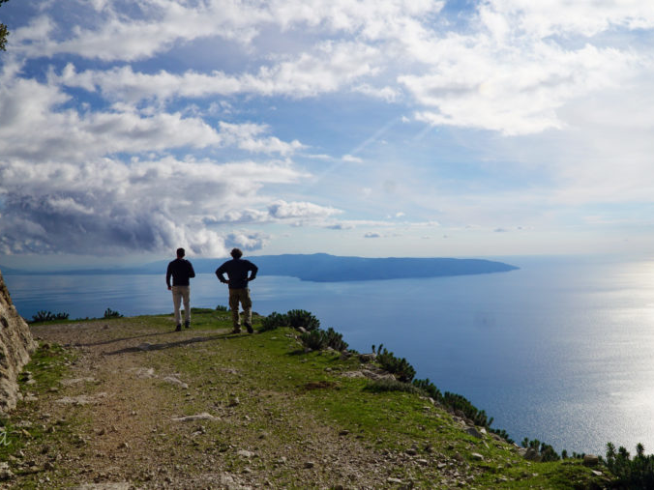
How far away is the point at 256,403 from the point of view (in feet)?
33.4

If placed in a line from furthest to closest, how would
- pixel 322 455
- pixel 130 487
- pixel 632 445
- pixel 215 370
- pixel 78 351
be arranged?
pixel 632 445, pixel 78 351, pixel 215 370, pixel 322 455, pixel 130 487

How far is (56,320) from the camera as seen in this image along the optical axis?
27011 mm

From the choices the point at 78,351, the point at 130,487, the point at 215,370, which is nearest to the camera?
the point at 130,487

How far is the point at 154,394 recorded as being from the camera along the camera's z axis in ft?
34.8

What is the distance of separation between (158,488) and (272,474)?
1.67m

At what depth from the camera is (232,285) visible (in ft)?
62.4

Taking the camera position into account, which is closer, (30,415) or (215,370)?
(30,415)

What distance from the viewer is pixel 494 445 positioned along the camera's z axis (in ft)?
28.2

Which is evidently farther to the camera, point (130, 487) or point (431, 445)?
point (431, 445)

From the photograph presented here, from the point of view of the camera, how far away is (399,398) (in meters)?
10.8

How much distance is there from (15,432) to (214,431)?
11.7 ft

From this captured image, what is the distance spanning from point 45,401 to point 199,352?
6.12 metres

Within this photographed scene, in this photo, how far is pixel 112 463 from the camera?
668cm

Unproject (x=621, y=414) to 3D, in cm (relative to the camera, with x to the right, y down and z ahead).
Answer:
(4838, 2784, 7005)

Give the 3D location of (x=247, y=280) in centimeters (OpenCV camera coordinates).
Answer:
(-366, 162, 1910)

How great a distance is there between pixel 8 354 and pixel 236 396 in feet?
22.3

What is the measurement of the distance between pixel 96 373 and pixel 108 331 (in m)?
8.50

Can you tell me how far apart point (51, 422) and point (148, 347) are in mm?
8050

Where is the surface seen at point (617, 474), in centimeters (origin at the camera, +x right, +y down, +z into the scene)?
(448, 354, 658)

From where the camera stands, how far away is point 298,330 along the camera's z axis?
20.6m

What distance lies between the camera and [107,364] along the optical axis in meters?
13.6

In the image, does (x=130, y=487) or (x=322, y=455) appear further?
(x=322, y=455)
